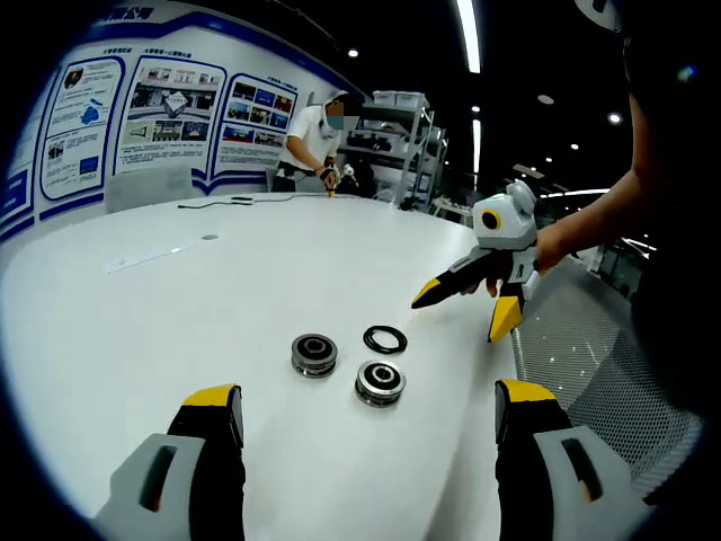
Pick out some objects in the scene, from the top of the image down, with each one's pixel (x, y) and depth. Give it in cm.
white plastic bin: [382, 98]; 217.5 cm
white plastic bin: [407, 100]; 202.4 cm
metal storage shelf: [417, 123]; 204.8 cm
white plastic bin: [398, 144]; 230.3 cm
grey mesh chair: [270, 173]; 237.1 cm
white plastic bin: [389, 176]; 253.3 cm
silver metal bearing: [312, 355]; 19.3 cm
silver metal bearing: [377, 383]; 17.8 cm

